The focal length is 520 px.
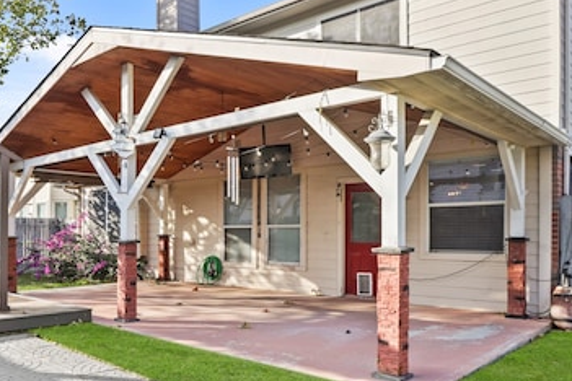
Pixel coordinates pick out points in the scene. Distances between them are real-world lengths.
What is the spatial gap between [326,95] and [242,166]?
481 cm

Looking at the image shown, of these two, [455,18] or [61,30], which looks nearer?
[455,18]

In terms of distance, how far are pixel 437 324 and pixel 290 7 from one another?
5.96 metres

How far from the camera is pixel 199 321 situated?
6763 millimetres

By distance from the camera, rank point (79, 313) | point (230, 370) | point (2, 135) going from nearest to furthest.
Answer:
point (230, 370)
point (79, 313)
point (2, 135)

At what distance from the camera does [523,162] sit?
7.68 metres

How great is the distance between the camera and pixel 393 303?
439 centimetres

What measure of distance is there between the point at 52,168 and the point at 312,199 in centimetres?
501

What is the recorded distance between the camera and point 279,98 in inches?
294

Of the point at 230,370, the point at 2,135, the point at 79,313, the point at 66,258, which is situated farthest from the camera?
the point at 66,258

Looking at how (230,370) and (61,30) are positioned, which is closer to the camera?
(230,370)

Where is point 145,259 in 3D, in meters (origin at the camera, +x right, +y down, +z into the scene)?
(-3.42, 1.69, 12.26)

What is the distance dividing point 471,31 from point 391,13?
1.35 meters

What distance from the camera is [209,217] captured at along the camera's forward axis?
11.1m

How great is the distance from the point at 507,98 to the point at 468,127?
89cm

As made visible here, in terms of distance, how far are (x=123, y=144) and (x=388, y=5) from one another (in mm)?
5119

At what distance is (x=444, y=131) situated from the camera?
8200 mm

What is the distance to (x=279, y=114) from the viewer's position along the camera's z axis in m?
5.22

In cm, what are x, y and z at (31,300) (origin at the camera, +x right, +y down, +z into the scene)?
(-379, 165, 721)

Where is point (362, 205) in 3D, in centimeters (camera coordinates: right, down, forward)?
(122, 27, 910)

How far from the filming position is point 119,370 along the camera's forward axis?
14.5 feet

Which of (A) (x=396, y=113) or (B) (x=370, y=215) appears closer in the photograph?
(A) (x=396, y=113)

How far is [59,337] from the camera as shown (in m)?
5.50
